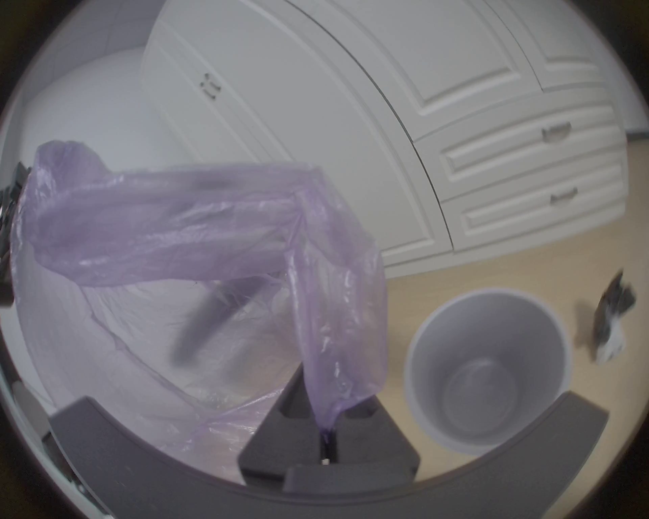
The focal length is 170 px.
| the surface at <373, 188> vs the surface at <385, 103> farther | surface at <373, 188> |
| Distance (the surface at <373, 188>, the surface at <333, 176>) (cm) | 13.0 |
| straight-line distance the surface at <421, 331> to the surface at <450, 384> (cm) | 23.2 |
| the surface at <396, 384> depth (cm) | 38.6 |
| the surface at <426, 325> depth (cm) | 24.1 |
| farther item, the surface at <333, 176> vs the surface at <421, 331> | surface at <333, 176> |
